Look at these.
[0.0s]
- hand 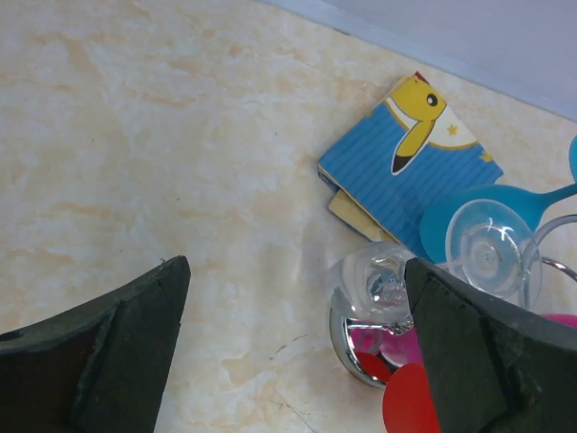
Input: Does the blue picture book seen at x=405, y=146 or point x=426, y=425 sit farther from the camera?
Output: blue picture book seen at x=405, y=146
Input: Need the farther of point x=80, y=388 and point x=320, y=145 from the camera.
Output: point x=320, y=145
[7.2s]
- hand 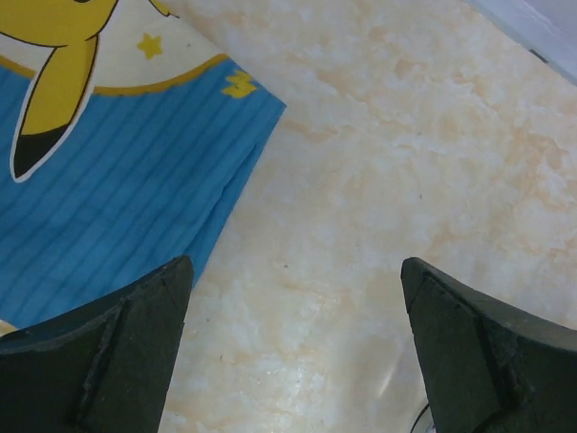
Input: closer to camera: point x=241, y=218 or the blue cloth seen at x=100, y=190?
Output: blue cloth seen at x=100, y=190
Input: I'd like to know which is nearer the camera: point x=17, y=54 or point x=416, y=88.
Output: point x=17, y=54
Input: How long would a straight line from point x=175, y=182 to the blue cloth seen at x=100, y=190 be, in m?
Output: 0.051
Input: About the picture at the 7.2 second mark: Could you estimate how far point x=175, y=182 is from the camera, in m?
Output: 0.272
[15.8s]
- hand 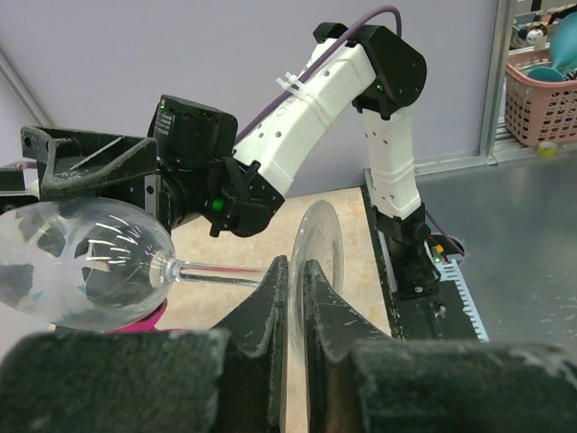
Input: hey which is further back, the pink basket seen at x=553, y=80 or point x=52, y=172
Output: pink basket seen at x=553, y=80
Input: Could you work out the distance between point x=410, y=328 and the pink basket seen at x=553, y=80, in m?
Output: 0.620
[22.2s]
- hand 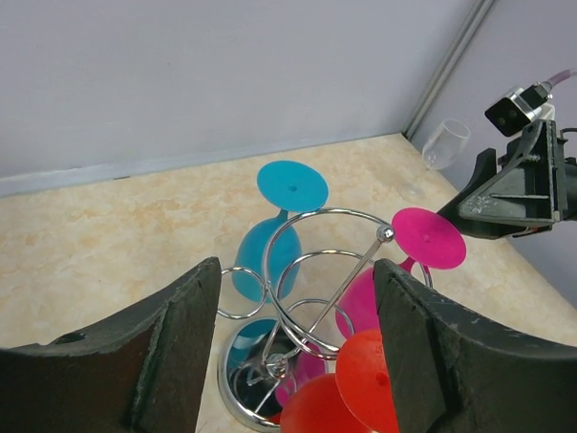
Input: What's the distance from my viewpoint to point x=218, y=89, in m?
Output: 0.640
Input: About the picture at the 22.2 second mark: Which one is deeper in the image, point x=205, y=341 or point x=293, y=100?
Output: point x=293, y=100
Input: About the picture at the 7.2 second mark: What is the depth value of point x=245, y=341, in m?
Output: 0.309
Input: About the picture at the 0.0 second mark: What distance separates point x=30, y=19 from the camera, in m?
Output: 0.397
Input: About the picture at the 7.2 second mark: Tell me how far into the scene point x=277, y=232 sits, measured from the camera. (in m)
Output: 0.312
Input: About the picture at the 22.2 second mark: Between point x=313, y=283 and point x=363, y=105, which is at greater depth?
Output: point x=363, y=105
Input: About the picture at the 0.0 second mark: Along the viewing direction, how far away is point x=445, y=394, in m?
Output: 0.108
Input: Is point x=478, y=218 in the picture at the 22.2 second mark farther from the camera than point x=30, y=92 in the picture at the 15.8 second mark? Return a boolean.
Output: false
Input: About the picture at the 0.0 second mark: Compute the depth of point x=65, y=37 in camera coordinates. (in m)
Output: 0.403
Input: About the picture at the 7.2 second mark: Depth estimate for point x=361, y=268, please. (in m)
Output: 0.336
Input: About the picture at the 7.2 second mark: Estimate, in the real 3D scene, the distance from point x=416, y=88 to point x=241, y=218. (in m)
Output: 0.200
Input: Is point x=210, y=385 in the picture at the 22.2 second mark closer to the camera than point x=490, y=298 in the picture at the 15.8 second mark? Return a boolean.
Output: true
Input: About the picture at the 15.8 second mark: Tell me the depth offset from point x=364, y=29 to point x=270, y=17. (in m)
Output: 0.339
